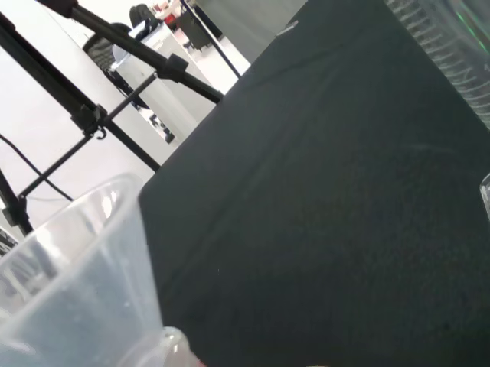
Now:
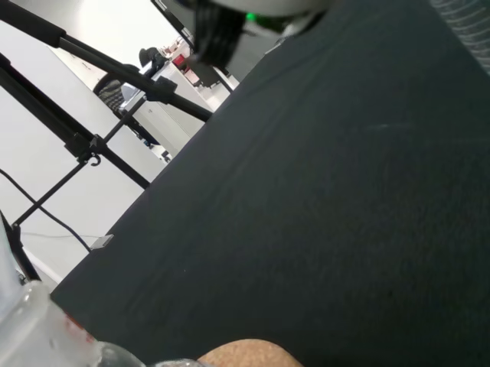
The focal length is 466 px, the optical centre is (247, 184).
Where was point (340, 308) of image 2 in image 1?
[395, 334]
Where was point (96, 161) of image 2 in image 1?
[101, 135]
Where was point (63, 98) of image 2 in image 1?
[53, 56]
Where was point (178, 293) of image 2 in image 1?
[213, 292]
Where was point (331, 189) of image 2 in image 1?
[371, 205]
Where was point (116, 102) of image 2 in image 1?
[106, 61]
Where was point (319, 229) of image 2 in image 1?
[364, 247]
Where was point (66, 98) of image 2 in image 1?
[56, 56]
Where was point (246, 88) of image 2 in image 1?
[259, 72]
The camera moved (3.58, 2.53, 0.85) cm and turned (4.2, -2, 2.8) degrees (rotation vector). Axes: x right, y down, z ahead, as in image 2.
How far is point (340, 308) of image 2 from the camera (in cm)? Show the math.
Match in image 1: (395, 334)
Lens distortion: small
Without the rotation = (395, 334) rotated by (-4.2, 2, -2.8) degrees = (426, 367)
Disparity in x = 426 - 340 = 86 px
Pixels from centre = 426 - 247 = 179 px
Depth = (focal length · move right - pixels from centre · move ahead) / disparity = (466 · 3.58 - 179 · 0.85) / 86 = (1668.28 - 152.15) / 86 = 1516.13 / 86 = 17.6 cm
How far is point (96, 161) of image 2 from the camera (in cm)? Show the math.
Match in image 1: (101, 135)
Lens distortion: small
Without the rotation = (101, 135) rotated by (-4.2, 2, -2.8) degrees = (118, 176)
Disparity in x = 118 - 96 = 22 px
Pixels from centre = 118 - 247 = -129 px
Depth = (focal length · move right - pixels from centre · move ahead) / disparity = (466 · 3.58 - (-129) · 0.85) / 22 = (1668.28 - (-109.65)) / 22 = 1777.93 / 22 = 80.8 cm
